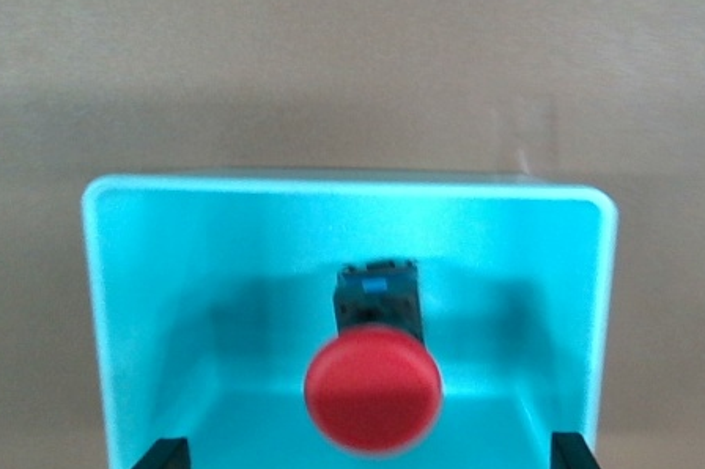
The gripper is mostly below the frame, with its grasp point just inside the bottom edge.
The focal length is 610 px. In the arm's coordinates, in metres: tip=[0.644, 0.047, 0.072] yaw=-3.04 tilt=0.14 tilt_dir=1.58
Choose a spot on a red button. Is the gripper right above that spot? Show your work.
Red button: pixel (372, 391)
Where the gripper would land: (377, 426)
Offset right in the image ≈ -0.001 m
Offset up in the image ≈ 0.011 m
Image right, in the arm's axes = (cos(yaw), sin(yaw)) = (cos(-3.04), sin(-3.04)) = (-0.995, -0.101)
Image up, in the arm's axes = (-sin(yaw), cos(yaw)) = (0.101, -0.995)
Move = offset right · image right + offset up · image up = -0.001 · (-0.995, -0.101) + 0.011 · (0.101, -0.995) = (0.002, -0.011) m
New position = tip + move = (0.644, 0.047) + (0.002, -0.011) = (0.646, 0.036) m
Distance to move = √(0.002² + (-0.011)²) = 0.011 m
Lined up (within 0.02 m)? 0.011 < 0.02, so yes
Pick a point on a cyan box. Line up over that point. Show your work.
Cyan box: pixel (117, 306)
Where the gripper would land: (377, 426)
Offset right in the image ≈ -0.074 m
Offset up in the image ≈ 0.037 m
Image right, in the arm's axes = (cos(yaw), sin(yaw)) = (cos(-3.04), sin(-3.04)) = (-0.995, -0.101)
Image up, in the arm's axes = (-sin(yaw), cos(yaw)) = (0.101, -0.995)
Move = offset right · image right + offset up · image up = -0.074 · (-0.995, -0.101) + 0.037 · (0.101, -0.995) = (0.077, -0.029) m
New position = tip + move = (0.644, 0.047) + (0.077, -0.029) = (0.721, 0.018) m
Distance to move = √(0.077² + (-0.029)²) = 0.082 m
Lined up before moving (within 0.02 m)? 0.082 ≥ 0.02, so no
